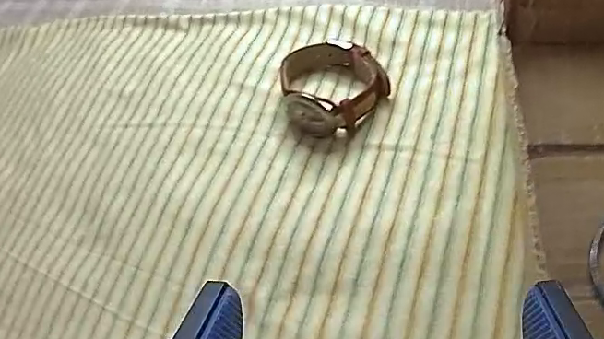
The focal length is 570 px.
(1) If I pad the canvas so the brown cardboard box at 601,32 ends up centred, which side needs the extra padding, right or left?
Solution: Right.
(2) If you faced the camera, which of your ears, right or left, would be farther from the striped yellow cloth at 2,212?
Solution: Left.
